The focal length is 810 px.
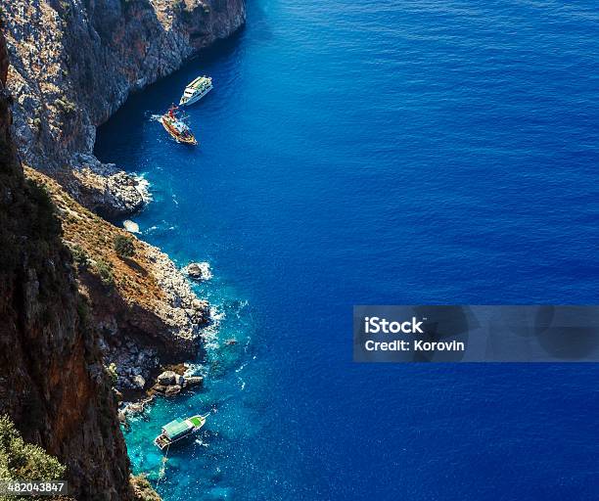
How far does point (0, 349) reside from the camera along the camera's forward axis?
165 ft

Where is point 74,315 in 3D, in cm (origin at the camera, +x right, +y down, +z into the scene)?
(-1628, 472, 5884)

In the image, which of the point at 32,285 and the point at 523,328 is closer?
the point at 32,285

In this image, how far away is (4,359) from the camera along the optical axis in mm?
50062

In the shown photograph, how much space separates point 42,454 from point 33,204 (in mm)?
18866

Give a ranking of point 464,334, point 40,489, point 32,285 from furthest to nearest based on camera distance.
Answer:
point 464,334 → point 32,285 → point 40,489

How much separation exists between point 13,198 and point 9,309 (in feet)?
28.1

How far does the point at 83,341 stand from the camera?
199 feet

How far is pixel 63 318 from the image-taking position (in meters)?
57.1

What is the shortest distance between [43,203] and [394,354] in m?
30.0

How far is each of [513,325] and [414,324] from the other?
47.4ft

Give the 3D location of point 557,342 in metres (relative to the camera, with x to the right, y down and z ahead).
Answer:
(23.35, 8.37, 73.50)

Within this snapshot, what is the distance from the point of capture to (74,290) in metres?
60.8

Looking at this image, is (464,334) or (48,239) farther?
(464,334)

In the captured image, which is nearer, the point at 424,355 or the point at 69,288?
the point at 69,288

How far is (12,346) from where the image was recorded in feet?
168

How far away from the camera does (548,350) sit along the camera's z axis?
7531 centimetres

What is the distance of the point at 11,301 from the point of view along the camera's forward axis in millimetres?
52281

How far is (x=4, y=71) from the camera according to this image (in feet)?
196

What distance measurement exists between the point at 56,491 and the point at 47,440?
705cm

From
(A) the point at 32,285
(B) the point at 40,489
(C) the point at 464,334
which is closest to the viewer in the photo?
(B) the point at 40,489

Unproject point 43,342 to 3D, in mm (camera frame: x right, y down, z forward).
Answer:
(-17084, 6174, 54188)

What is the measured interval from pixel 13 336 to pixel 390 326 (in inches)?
1142
